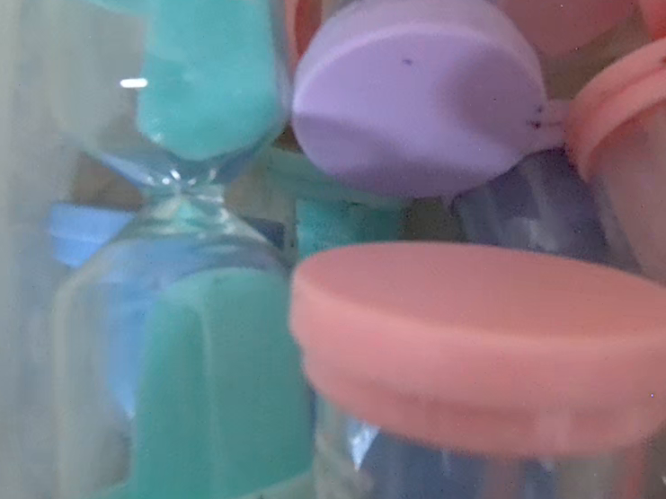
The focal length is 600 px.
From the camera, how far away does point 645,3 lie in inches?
3.80

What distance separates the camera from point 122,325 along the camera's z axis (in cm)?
10.3

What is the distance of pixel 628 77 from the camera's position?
0.315ft

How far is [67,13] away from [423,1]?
0.054 meters

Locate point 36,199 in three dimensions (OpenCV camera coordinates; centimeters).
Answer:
(-5.0, -0.9, 11.9)

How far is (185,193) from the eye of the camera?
108 millimetres

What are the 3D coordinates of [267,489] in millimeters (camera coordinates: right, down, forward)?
(-8, 32, 92)

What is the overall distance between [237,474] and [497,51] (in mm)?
71

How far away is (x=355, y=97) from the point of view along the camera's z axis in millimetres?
102

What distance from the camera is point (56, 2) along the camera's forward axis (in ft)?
0.336

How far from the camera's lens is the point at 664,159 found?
9.9 centimetres

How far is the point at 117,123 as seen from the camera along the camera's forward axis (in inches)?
4.00

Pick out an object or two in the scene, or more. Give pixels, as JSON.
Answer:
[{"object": "pink-capped hourglass", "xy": [489, 357]}]

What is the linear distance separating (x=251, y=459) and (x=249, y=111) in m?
0.051
